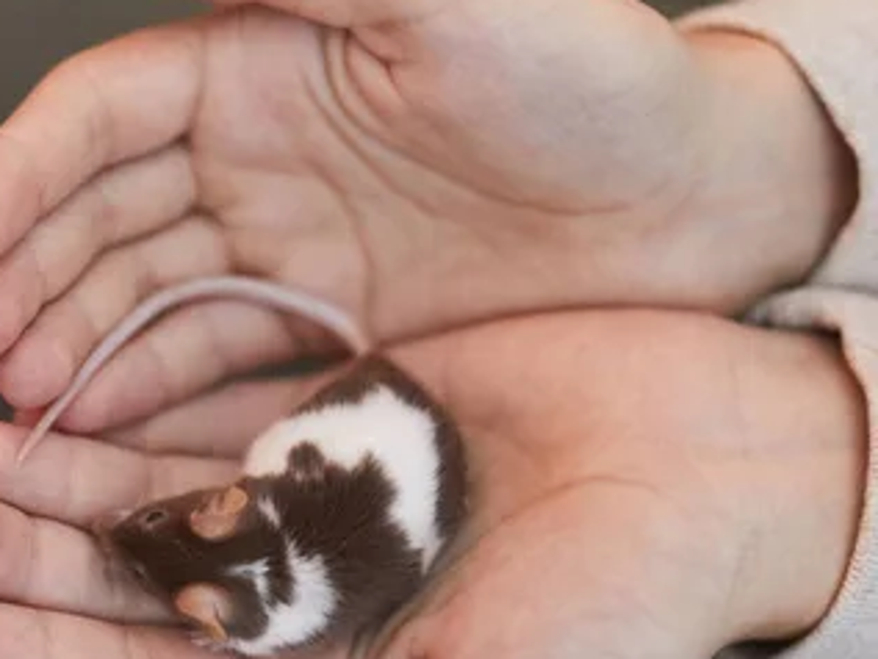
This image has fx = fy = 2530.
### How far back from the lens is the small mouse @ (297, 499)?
It's 16.5 in away.

